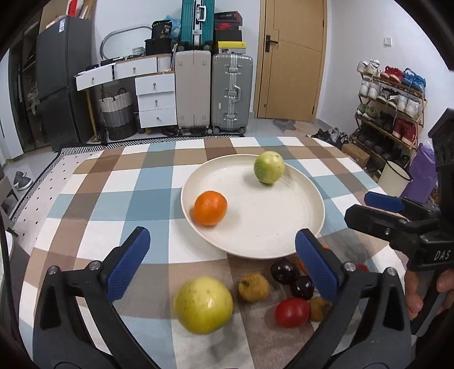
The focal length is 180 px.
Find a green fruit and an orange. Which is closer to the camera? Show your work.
Green fruit: pixel (269, 167), depth ≈ 30.0 cm
Orange: pixel (210, 207), depth ≈ 23.2 cm
Depths: 23.2 < 30.0
Answer: orange
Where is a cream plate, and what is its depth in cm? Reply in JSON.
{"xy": [269, 220], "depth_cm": 26.4}
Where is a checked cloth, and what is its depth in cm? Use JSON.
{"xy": [113, 187], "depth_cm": 31.2}
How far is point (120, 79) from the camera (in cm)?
149.0
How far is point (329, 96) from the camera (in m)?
2.061
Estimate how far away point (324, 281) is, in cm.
7.1
